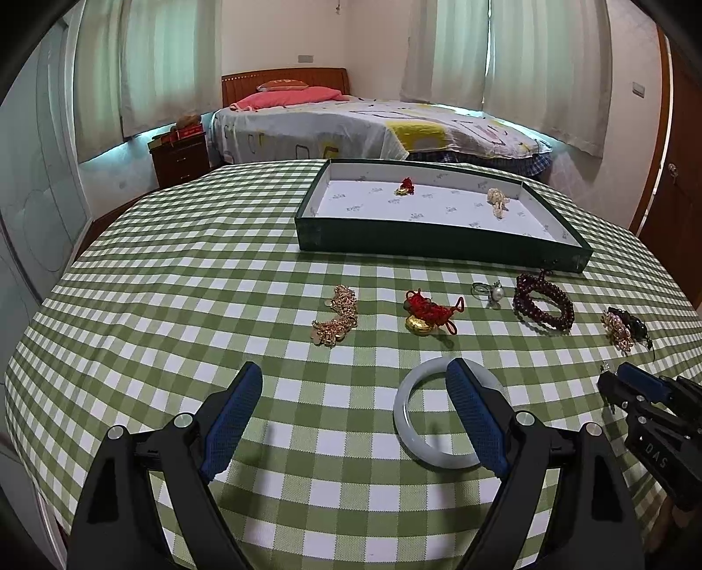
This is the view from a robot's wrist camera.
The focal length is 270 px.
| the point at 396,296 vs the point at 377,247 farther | point at 377,247 |
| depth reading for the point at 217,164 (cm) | 193.6 |
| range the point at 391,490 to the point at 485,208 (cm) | 36.4 |
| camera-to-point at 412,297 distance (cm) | 19.2 |
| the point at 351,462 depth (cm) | 11.7 |
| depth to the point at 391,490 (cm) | 10.5 |
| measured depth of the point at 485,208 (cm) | 34.1 |
